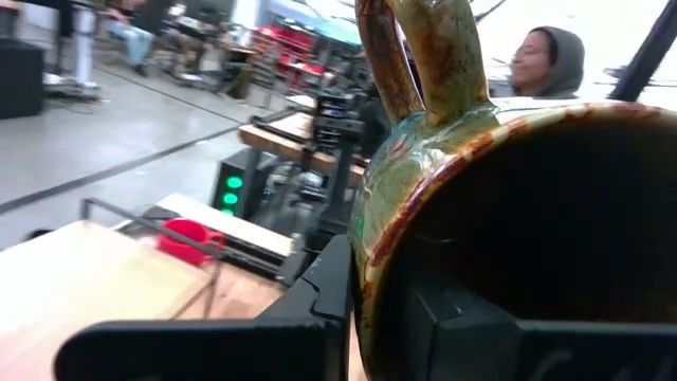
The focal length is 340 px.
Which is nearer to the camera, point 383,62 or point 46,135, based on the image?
point 383,62

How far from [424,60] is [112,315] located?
0.392 metres

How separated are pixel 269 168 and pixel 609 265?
2.145 meters

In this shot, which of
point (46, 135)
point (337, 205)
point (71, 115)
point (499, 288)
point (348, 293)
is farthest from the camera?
point (71, 115)

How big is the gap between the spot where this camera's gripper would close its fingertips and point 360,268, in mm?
25

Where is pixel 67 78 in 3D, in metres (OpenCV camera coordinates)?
(-2.702, -1.132, 3.347)

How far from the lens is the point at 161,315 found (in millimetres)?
366

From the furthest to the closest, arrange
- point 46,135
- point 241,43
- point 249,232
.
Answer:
point 241,43, point 46,135, point 249,232

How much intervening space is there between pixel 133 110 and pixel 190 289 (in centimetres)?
391.0

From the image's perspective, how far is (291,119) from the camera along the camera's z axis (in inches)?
86.60

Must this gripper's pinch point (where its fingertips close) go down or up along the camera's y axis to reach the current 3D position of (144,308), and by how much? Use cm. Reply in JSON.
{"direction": "down", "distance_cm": 10.5}

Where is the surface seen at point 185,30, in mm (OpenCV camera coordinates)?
(-2210, -2327, 4844)

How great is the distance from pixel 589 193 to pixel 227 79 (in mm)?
5540

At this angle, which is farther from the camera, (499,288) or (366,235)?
(499,288)

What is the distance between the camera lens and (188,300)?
39.9cm

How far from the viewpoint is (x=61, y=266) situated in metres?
0.373

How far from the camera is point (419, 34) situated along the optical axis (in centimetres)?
8.7

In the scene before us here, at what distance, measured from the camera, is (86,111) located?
3172 millimetres

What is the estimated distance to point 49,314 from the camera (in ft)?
1.056

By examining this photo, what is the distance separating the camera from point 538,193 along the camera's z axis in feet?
0.423

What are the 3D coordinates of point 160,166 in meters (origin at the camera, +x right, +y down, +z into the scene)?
(-1.437, -0.213, 2.715)

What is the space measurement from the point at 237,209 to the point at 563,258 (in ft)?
6.568

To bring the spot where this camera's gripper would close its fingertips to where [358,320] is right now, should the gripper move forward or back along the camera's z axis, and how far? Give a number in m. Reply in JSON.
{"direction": "back", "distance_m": 0.027}

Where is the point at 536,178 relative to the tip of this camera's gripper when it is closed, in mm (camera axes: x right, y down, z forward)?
(63, -25, 17)

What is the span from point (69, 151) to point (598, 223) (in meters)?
3.108

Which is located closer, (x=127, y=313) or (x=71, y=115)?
(x=127, y=313)

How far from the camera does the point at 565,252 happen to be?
0.131 metres
